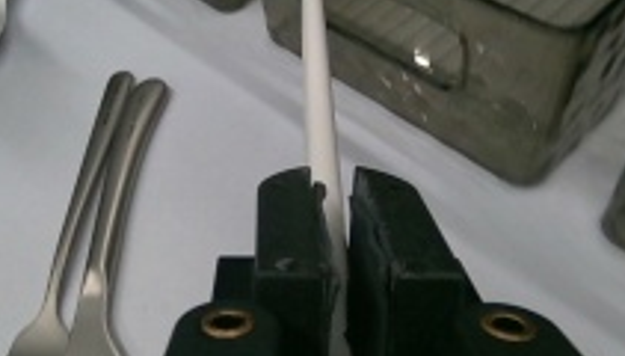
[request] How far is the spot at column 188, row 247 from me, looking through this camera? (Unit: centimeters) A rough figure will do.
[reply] 25 cm
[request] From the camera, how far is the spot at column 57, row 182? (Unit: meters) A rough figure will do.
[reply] 0.27 m
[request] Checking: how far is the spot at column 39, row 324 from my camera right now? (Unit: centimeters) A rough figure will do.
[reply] 23 cm
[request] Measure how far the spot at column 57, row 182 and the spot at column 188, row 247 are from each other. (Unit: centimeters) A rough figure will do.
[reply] 7 cm
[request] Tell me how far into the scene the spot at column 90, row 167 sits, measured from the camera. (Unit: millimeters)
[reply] 271 mm
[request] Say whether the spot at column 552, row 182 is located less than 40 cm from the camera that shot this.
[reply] yes
